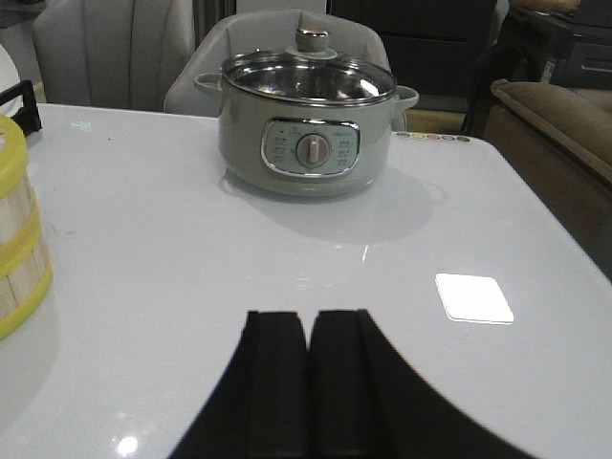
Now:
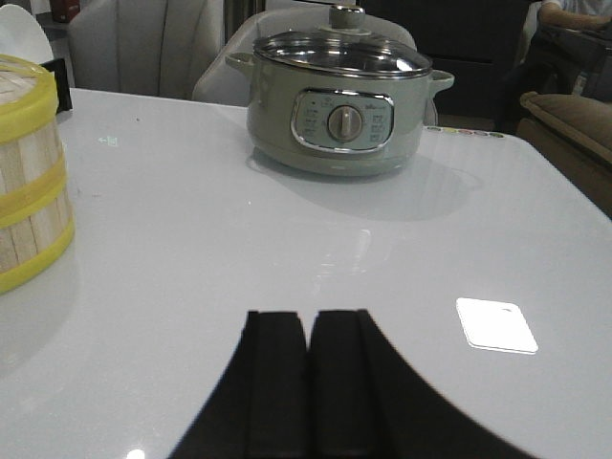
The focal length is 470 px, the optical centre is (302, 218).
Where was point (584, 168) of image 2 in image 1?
[551, 158]
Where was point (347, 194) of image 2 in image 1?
[318, 216]
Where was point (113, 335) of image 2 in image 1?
[95, 388]
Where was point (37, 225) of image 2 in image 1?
[15, 280]
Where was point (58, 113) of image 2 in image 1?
[28, 138]
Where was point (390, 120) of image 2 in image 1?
[357, 145]
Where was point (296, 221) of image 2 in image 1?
[269, 249]
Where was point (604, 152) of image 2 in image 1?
[570, 143]
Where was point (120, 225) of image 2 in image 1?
[96, 264]
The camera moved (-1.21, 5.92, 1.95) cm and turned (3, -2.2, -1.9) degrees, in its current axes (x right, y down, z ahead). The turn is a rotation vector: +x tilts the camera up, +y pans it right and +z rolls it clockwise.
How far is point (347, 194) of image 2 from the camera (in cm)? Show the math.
Same point in image 1: (318, 216)
Lens distortion: small
Corrected for the turn = (318, 216) rotated by (-3, 2.2, 1.9) degrees = (336, 241)
Disparity in y = 241 - 194 = 47 px
Pixels from centre = 241 - 218 = 23 px
Depth = (focal length * move down - pixels from centre * move ahead) / disparity = (470 * 5.92 - 23 * 1.95) / 47 = (2782.4 - 44.85) / 47 = 2737.55 / 47 = 58.2 cm
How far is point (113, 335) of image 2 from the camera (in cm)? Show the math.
Same point in image 1: (95, 388)
Lens distortion: small
Corrected for the turn = (95, 388) rotated by (-3, 2.2, 1.9) degrees = (106, 407)
Disparity in y = 407 - 335 = 72 px
Pixels from centre = 407 - 218 = 189 px
Depth = (focal length * move down - pixels from centre * move ahead) / disparity = (470 * 5.92 - 189 * 1.95) / 72 = (2782.4 - 368.55) / 72 = 2413.85 / 72 = 33.5 cm
